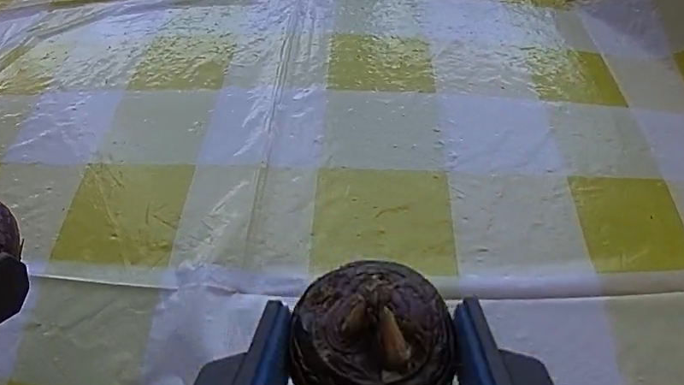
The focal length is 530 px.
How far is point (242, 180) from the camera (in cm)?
22.7
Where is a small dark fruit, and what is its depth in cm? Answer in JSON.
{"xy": [374, 358], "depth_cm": 10.6}
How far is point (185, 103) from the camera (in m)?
0.261
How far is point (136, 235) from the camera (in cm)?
20.4
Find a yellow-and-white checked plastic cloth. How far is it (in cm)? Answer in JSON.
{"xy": [246, 26], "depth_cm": 31.2}
